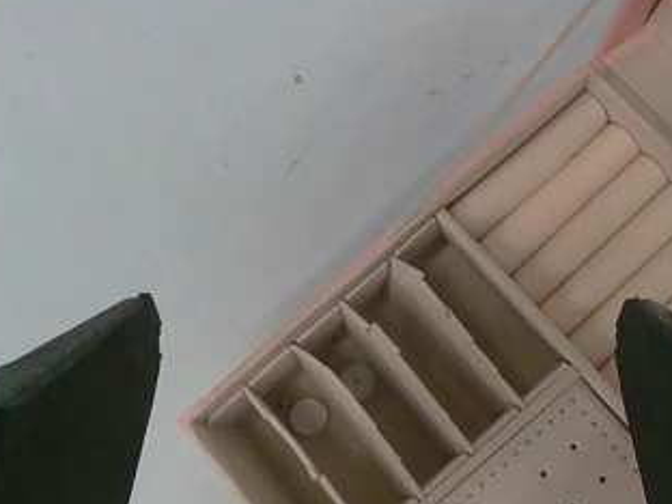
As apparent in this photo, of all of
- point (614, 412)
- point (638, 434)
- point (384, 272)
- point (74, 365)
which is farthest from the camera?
point (384, 272)

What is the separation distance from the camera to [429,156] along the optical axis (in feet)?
1.116

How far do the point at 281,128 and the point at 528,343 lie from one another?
152mm

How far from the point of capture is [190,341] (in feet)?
1.146

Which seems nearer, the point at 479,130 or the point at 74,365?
the point at 74,365

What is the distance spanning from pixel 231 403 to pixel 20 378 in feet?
0.514

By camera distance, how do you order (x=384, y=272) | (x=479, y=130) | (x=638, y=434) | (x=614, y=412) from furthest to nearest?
1. (x=479, y=130)
2. (x=384, y=272)
3. (x=614, y=412)
4. (x=638, y=434)

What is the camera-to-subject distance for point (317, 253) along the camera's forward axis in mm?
344

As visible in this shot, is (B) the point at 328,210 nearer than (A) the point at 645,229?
No

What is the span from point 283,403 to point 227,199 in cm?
11.3

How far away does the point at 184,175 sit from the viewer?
0.360 metres

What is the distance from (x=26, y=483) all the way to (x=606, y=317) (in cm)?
19.2

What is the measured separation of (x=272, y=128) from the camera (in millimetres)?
355

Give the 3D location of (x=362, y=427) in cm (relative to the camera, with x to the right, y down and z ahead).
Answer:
(0.8, 5.3, 25.8)

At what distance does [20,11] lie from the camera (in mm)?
387

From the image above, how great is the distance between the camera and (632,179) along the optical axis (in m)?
0.256

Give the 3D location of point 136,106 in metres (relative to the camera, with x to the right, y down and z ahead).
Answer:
(-0.086, -0.063, 0.369)

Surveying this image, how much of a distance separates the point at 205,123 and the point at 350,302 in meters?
0.135

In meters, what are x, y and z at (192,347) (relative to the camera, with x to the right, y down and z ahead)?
(-0.058, 0.039, 0.349)

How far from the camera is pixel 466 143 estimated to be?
0.338m

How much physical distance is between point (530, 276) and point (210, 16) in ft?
0.636

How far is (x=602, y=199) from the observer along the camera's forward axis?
25.7 centimetres
